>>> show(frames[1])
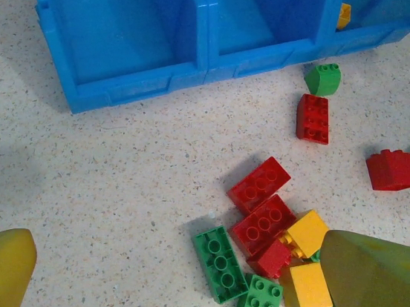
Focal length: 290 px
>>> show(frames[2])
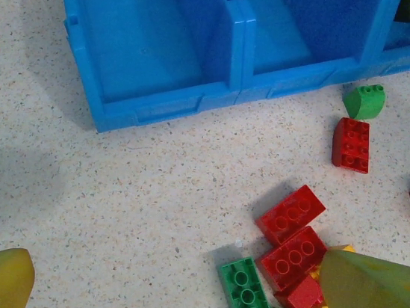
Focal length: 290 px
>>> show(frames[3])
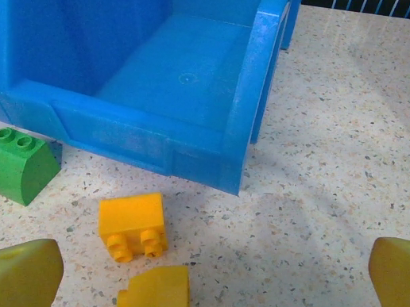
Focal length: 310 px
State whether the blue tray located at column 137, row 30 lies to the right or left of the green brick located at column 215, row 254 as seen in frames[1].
left
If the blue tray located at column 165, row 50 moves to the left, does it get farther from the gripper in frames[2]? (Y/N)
Y
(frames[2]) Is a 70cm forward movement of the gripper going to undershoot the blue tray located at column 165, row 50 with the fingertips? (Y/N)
N
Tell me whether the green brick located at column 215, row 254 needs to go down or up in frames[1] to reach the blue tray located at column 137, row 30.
up
